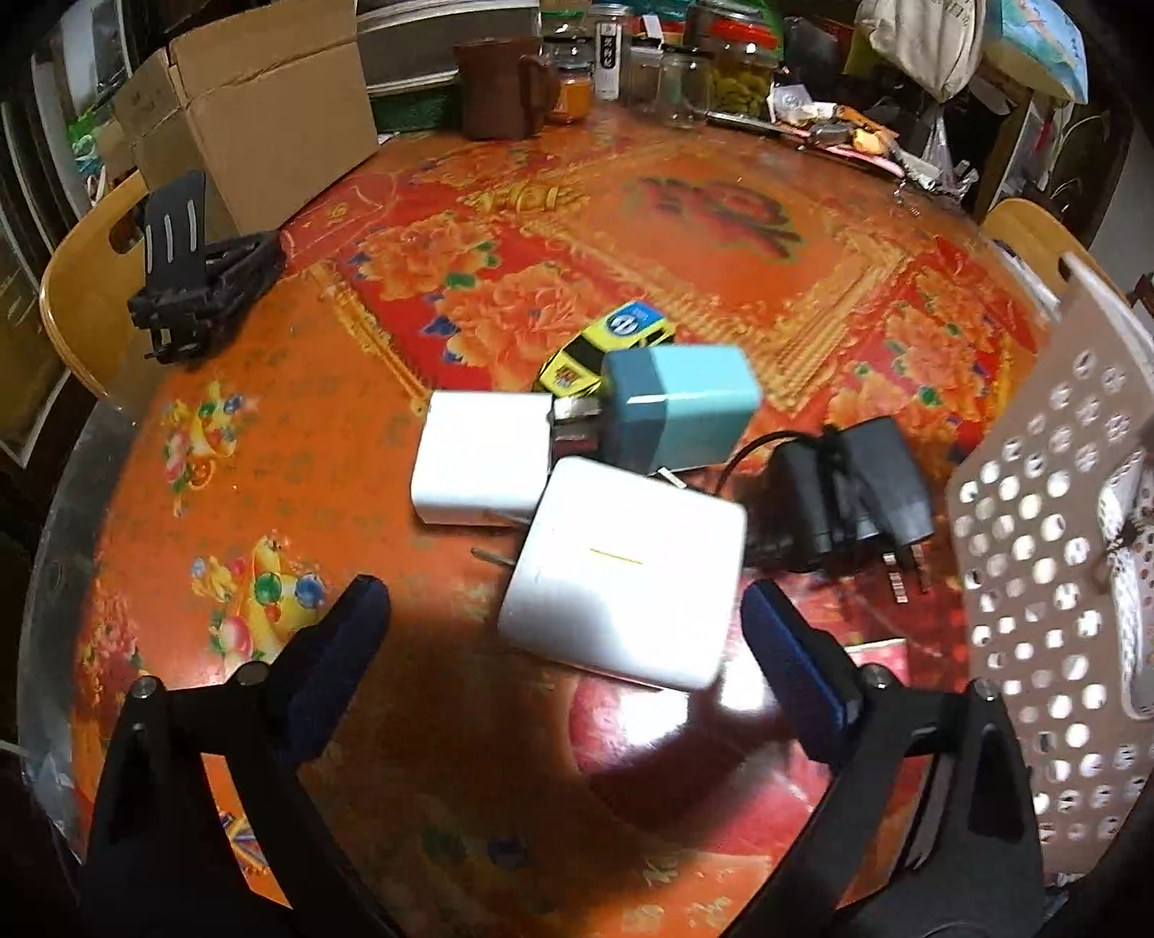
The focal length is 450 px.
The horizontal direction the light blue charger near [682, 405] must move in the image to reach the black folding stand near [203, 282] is left.
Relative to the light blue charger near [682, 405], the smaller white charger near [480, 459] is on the left in the image.
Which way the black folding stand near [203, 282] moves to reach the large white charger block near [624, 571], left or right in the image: right.
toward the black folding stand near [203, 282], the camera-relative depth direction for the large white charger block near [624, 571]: farther
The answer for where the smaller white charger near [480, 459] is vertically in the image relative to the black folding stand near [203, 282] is down.
